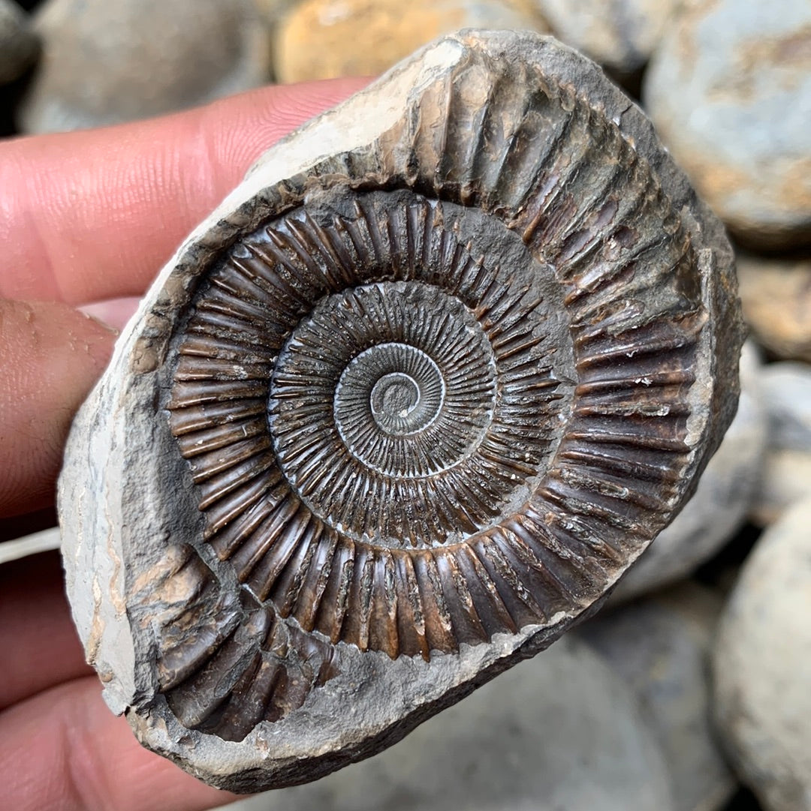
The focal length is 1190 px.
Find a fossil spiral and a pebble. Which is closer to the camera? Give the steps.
Fossil spiral: at (402, 408), depth ≈ 12.3 cm
Pebble: at (711, 496), depth ≈ 18.1 cm
Depths: 12.3 < 18.1
Closer: fossil spiral
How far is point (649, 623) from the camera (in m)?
0.195
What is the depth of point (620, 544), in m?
0.121
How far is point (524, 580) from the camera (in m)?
0.121
